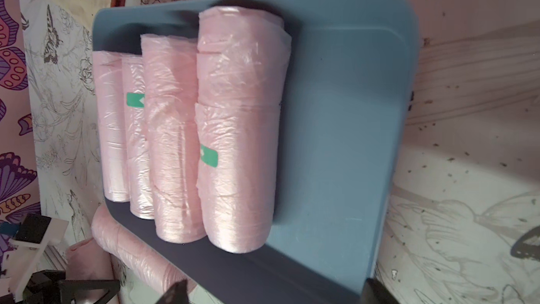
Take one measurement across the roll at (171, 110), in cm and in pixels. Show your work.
Actual size ≈ 13.4 cm
Edge pixels: (168, 36), (178, 242)
Apparent size = √((178 - 168)² + (242 - 36)²) = 206 px
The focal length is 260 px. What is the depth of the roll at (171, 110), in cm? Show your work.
Distance = focal length · actual size / apparent size = 260 · 13.4 / 206 = 16.9 cm
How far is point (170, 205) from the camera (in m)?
0.187
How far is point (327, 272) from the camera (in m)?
0.178
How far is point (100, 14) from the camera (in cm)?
21.9
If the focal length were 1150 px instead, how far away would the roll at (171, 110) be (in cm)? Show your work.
Distance = focal length · actual size / apparent size = 1150 · 13.4 / 206 = 74.8 cm
